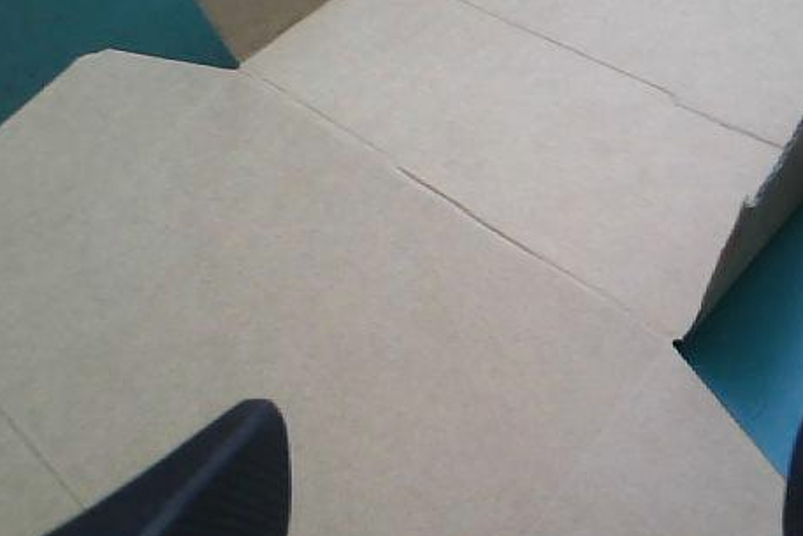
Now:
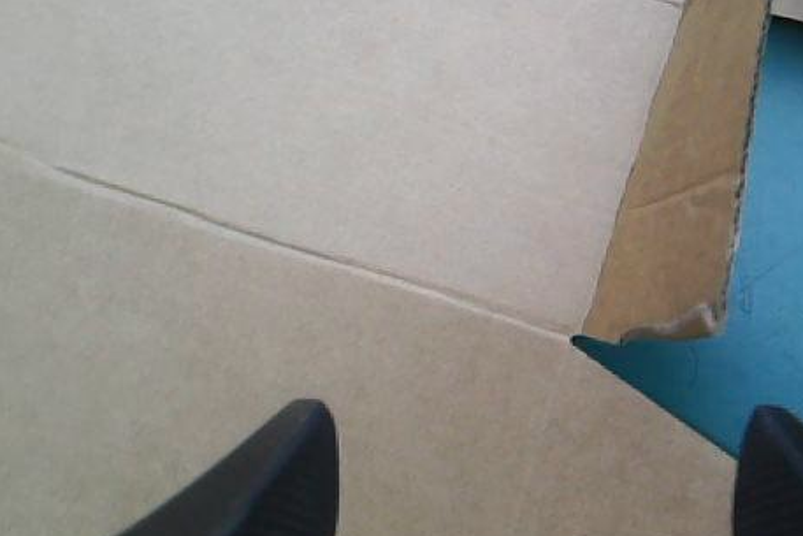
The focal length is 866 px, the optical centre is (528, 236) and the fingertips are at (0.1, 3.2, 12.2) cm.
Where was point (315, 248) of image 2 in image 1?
[526, 245]
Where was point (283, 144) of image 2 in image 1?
[531, 187]
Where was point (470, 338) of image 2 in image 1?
[604, 322]
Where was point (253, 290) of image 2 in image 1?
[478, 260]
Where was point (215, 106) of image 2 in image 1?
[502, 159]
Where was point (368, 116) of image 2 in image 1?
[590, 185]
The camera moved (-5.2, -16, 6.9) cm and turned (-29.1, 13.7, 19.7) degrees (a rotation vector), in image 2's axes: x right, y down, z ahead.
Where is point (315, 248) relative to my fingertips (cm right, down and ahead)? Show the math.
In image 1: (526, 245)
Lens distortion: small
Without the rotation = (526, 245) rotated by (29.1, -13.7, -19.7) degrees = (218, -193)
Disparity in y = -193 - 248 = -441 px
Pixels from centre = -193 - 236 = -429 px
Depth = (focal length * move down - pixels from centre * move ahead) / disparity = (866 * (-16) - (-429) * 6.9) / (-441) = (-13856 - (-2960.1)) / (-441) = -10895.9 / (-441) = 24.7 cm
Right of the camera = (x - centre x) * depth / focal length = (315 - 528) * 24.7 / 866 = -6.1 cm
Down from the camera = (y - centre y) * depth / focal length = (248 - 236) * 24.7 / 866 = 0.3 cm
From the fingertips = (right, down, depth) - fingertips = (-6.1, 0.3, 24.7) - (0.1, 3.2, 12.2) = (-6.2, -2.9, 12.5) cm
Between the fingers? no
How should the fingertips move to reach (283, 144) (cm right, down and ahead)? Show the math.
In image 1: (531, 187)
Lens distortion: small
Without the rotation = (531, 187) rotated by (29.1, -13.7, -19.7) degrees = (192, -271)
Disparity in y = -271 - 144 = -415 px
Pixels from centre = -271 - 236 = -507 px
Depth = (focal length * move down - pixels from centre * move ahead) / disparity = (866 * (-16) - (-507) * 6.9) / (-415) = (-13856 - (-3498.3)) / (-415) = -10357.7 / (-415) = 25.0 cm
Right of the camera = (x - centre x) * depth / focal length = (283 - 528) * 25.0 / 866 = -7.1 cm
Down from the camera = (y - centre y) * depth / focal length = (144 - 236) * 25.0 / 866 = -2.7 cm
From the fingertips = (right, down, depth) - fingertips = (-7.1, -2.7, 25.0) - (0.1, 3.2, 12.2) = (-7.2, -5.9, 12.8) cm
Between the fingers? no
